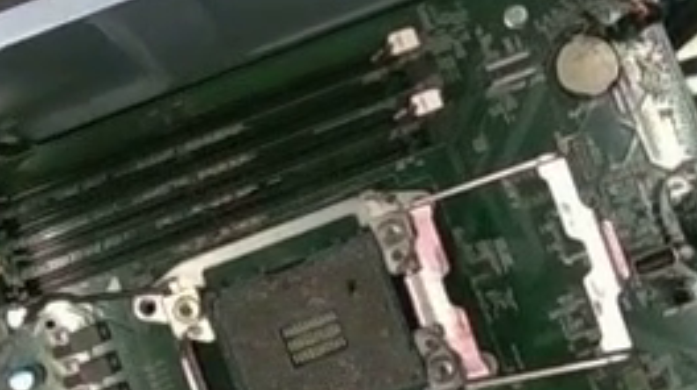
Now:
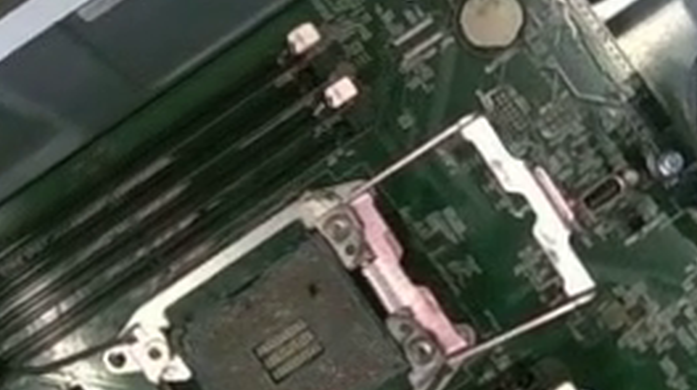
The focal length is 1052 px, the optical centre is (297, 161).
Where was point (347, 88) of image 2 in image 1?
[433, 99]
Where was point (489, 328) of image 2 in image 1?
[512, 363]
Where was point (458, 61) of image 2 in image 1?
[544, 100]
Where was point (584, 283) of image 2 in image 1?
[622, 343]
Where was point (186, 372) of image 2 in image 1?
[210, 335]
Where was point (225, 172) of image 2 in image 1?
[294, 152]
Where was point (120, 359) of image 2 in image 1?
[150, 307]
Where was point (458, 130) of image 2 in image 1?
[534, 166]
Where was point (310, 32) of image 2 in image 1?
[410, 38]
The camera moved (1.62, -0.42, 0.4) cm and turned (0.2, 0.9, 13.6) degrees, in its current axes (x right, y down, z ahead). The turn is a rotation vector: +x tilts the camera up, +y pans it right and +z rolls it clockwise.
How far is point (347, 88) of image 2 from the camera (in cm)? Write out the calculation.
Same point in image 1: (433, 99)
Lens distortion: small
Corrected for the turn = (433, 99) rotated by (-0.2, -0.9, -13.6) degrees = (398, 75)
Shift in x = 398 - 347 = 51 px
Pixels from centre = 398 - 297 = 101 px
Depth = (focal length * move right - pixels from centre * move ahead) / shift = (1052 * 1.62 - 101 * 0.4) / 51 = (1704.24 - 40.4) / 51 = 1663.84 / 51 = 32.6 cm
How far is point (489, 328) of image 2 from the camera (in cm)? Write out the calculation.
Same point in image 1: (512, 363)
Lens distortion: small
Corrected for the turn = (512, 363) rotated by (-0.2, -0.9, -13.6) degrees = (537, 312)
Shift in x = 537 - 489 = 48 px
Pixels from centre = 537 - 297 = 240 px
Depth = (focal length * move right - pixels from centre * move ahead) / shift = (1052 * 1.62 - 240 * 0.4) / 48 = (1704.24 - 96) / 48 = 1608.24 / 48 = 33.5 cm
